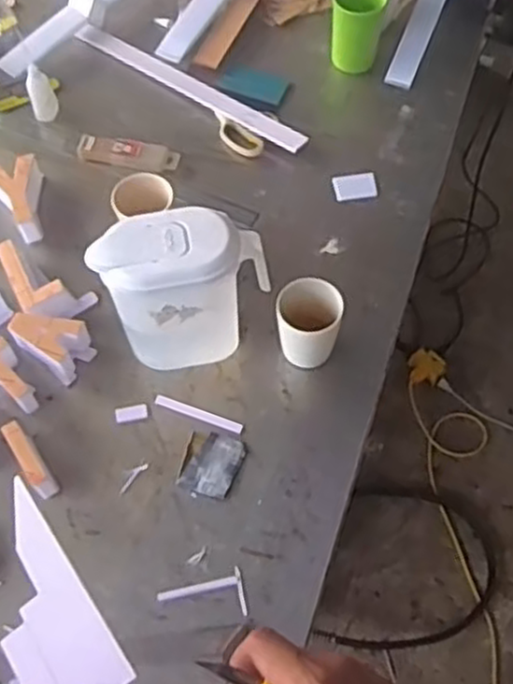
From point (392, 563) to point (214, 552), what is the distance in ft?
2.713

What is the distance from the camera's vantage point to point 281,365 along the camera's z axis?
0.893 meters

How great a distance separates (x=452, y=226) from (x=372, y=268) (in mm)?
995

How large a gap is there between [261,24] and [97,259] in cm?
63.2

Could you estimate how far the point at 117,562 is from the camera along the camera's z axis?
0.780 metres

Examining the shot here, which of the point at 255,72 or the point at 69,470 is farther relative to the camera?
the point at 255,72

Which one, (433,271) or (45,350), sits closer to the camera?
(45,350)

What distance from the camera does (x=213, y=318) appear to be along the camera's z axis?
0.813 m

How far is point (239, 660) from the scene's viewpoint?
1.296 ft

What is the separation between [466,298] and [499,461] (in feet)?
1.414

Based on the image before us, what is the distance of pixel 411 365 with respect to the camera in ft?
5.610

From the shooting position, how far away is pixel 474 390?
1684 mm

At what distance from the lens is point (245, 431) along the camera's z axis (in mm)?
851

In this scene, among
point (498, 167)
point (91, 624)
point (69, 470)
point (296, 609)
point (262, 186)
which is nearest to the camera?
point (91, 624)

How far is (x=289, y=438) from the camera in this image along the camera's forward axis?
2.775ft

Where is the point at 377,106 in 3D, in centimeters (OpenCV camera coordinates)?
(17.6, -33.9, 111.2)

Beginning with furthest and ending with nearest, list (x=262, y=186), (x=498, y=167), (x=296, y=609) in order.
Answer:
(x=498, y=167) > (x=262, y=186) > (x=296, y=609)

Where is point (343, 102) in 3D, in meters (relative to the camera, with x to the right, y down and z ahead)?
(0.127, -0.347, 1.121)

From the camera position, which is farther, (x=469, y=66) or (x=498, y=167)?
(x=498, y=167)

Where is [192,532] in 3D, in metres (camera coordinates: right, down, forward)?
(-0.069, 0.207, 0.793)

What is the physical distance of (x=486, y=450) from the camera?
161.4 centimetres

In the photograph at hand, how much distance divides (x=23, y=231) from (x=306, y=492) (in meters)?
0.508

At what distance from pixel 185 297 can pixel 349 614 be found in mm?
946
